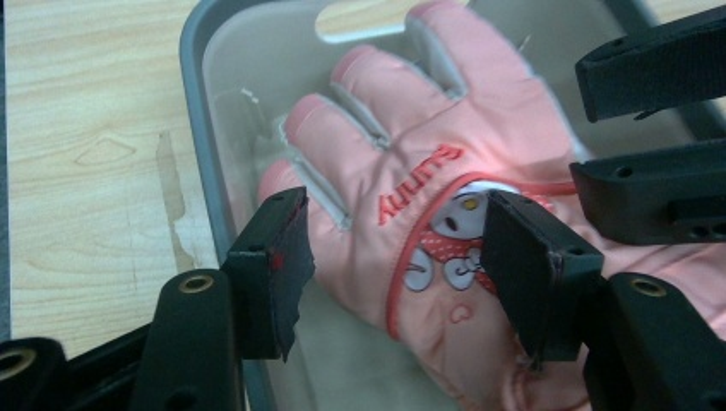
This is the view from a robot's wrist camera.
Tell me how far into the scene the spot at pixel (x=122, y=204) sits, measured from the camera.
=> Approximately 20.0 centimeters.
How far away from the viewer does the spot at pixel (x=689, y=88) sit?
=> Approximately 10.8 centimeters.
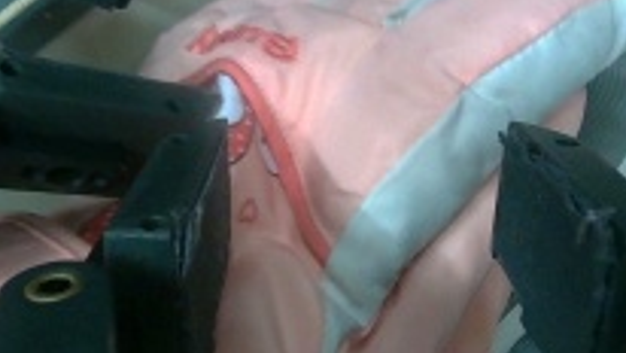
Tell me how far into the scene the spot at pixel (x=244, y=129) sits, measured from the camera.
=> Approximately 12.0 centimeters.
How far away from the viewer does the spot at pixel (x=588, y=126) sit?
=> Approximately 16.9 centimeters.
